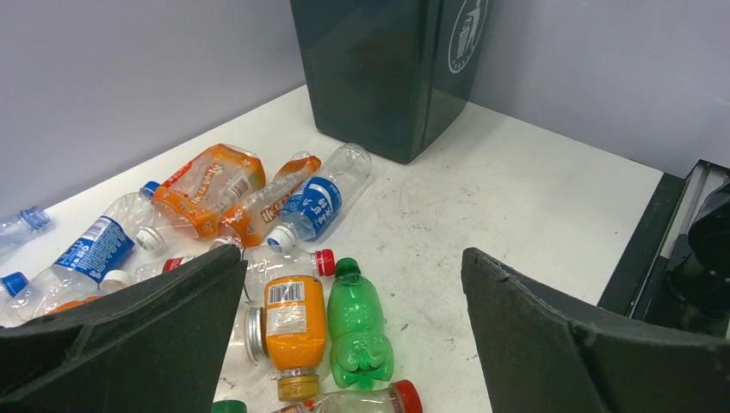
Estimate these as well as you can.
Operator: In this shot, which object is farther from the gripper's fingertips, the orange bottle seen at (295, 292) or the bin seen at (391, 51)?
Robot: the bin
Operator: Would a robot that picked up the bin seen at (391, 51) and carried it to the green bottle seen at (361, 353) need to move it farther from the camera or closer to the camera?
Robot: closer
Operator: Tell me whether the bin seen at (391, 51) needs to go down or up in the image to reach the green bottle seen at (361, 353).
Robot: down
